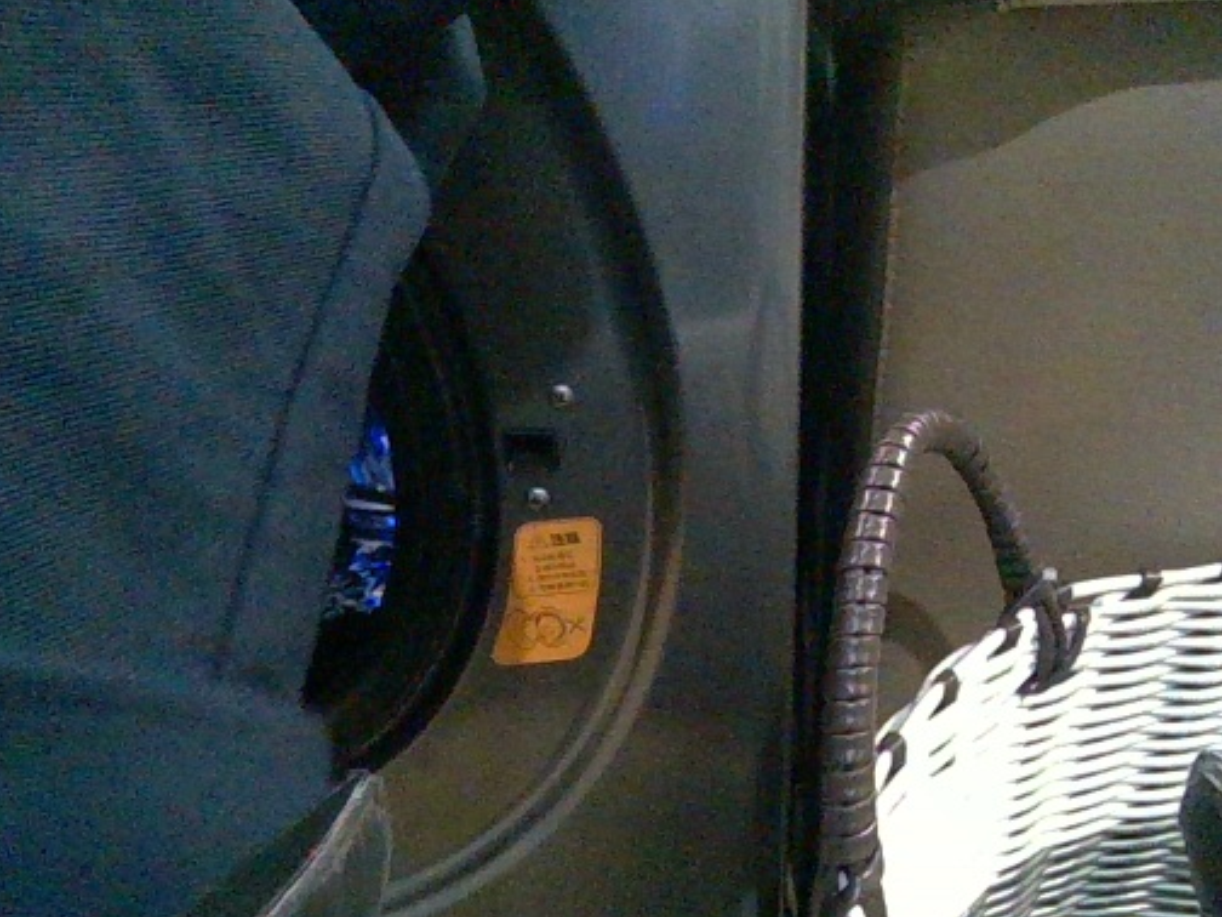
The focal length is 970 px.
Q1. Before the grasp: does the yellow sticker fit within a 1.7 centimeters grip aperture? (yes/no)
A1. no

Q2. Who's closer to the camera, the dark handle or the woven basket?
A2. The dark handle is closer to the camera.

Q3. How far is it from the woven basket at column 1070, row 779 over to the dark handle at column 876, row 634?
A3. About 20 centimeters apart.

